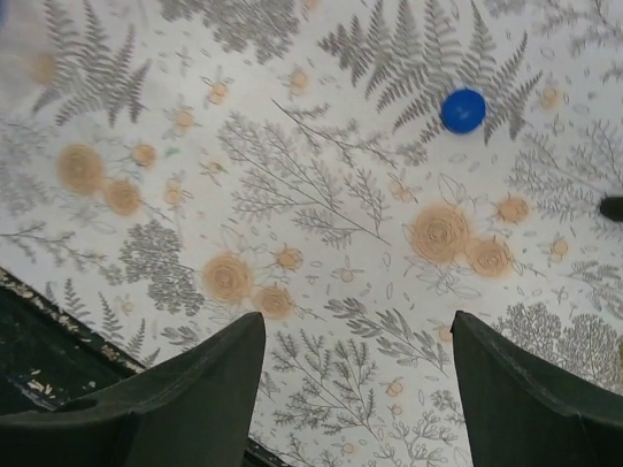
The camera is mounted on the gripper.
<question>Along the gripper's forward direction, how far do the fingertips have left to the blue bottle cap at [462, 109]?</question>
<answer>Approximately 200mm.</answer>
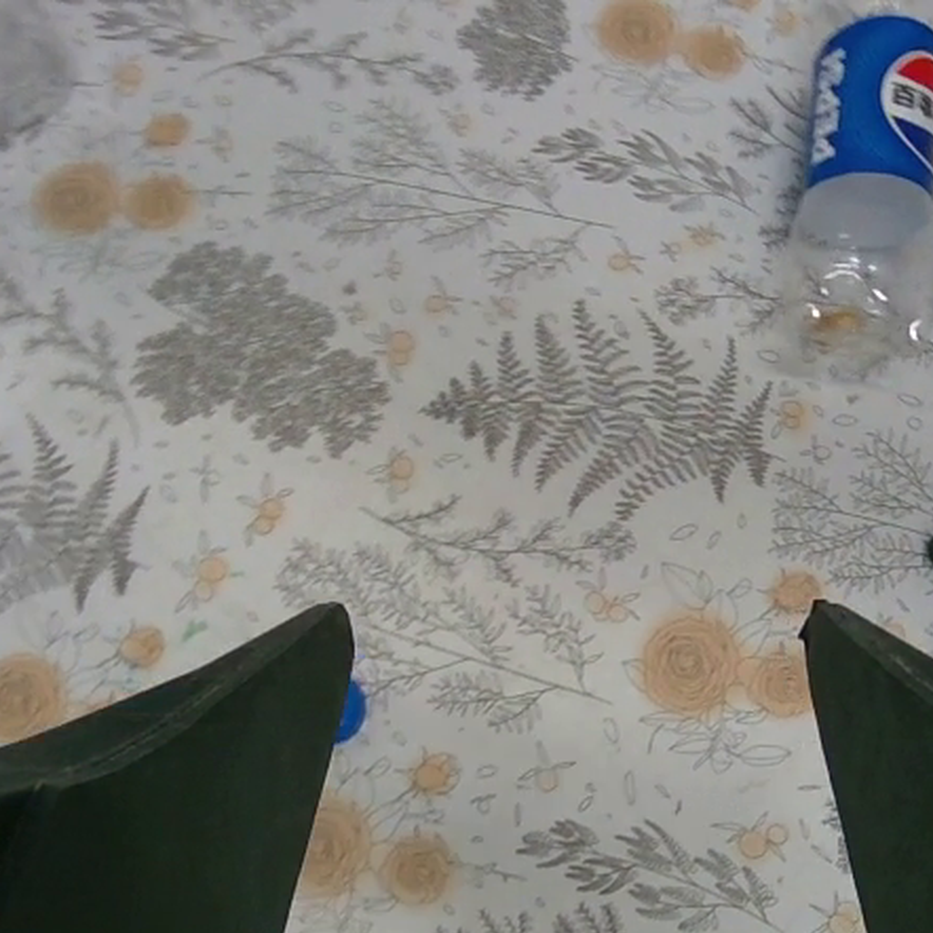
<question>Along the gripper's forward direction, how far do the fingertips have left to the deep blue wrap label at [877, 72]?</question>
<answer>Approximately 282mm.</answer>
